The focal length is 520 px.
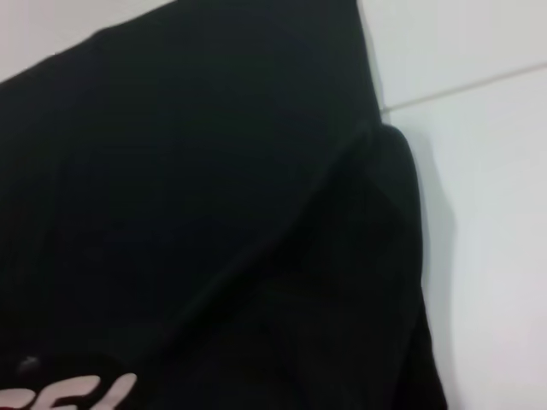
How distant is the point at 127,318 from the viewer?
30.6cm

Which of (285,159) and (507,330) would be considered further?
(285,159)

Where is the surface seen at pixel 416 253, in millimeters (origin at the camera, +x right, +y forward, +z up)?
(67, 251, -23)

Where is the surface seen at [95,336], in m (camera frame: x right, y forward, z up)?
(-0.109, 0.309, -0.078)

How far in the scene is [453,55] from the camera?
31.1 centimetres

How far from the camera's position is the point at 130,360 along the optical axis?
28.8 cm

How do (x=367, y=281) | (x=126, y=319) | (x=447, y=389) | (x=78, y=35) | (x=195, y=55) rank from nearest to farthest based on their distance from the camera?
(x=447, y=389)
(x=367, y=281)
(x=126, y=319)
(x=195, y=55)
(x=78, y=35)

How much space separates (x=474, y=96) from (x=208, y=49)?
21.9 cm

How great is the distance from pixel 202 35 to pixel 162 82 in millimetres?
54

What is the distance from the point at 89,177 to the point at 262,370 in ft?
0.72

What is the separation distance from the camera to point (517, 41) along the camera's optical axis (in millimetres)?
297

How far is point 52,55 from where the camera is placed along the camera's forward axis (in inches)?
20.93

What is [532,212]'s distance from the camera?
0.24m

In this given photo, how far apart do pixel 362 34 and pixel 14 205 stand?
0.30 meters

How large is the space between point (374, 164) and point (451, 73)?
0.07 m

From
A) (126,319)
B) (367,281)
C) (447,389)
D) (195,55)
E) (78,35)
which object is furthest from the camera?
(78,35)

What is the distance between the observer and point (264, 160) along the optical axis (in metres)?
0.33

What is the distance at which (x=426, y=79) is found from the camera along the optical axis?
30.9 centimetres

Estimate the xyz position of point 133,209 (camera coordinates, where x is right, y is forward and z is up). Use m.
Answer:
(-0.099, 0.353, -0.002)

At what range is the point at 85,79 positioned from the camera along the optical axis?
1.559 feet

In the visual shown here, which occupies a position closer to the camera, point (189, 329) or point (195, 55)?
point (189, 329)

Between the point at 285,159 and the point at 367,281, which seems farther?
the point at 285,159
